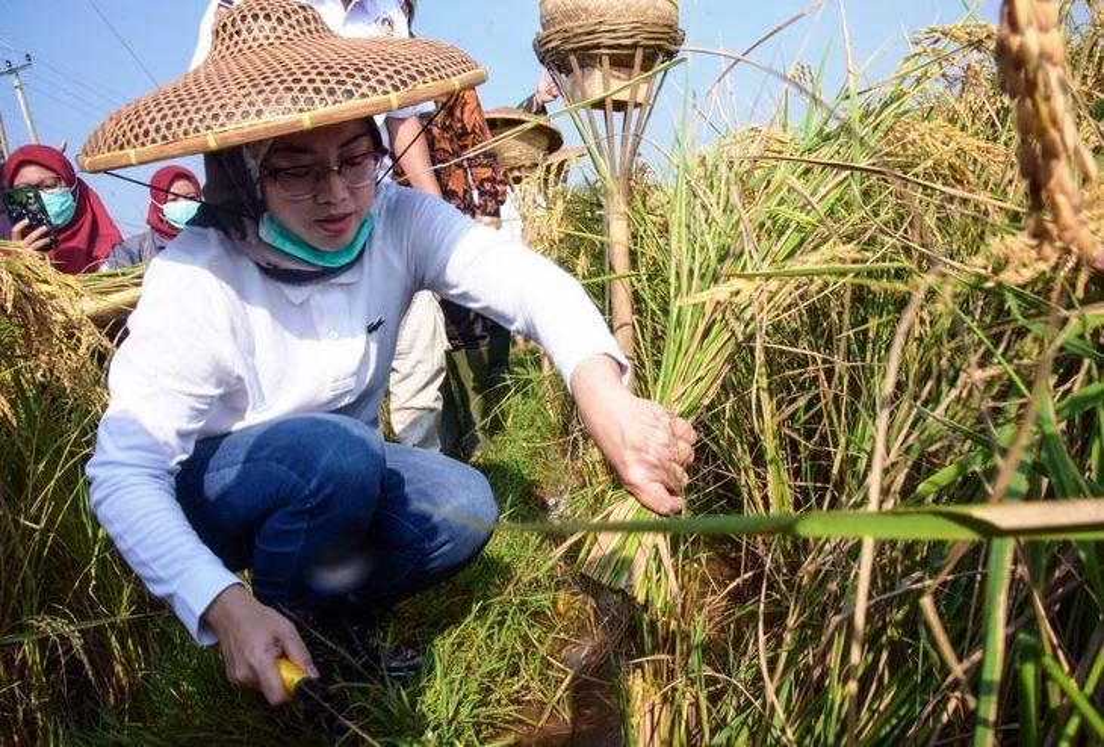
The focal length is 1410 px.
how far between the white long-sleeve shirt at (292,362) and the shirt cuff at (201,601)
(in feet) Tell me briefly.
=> About 1.5 feet, straight-line.
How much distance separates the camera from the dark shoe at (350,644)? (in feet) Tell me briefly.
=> About 6.7 feet.
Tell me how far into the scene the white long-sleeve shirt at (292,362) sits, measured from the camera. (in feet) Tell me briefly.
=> 6.2 feet.
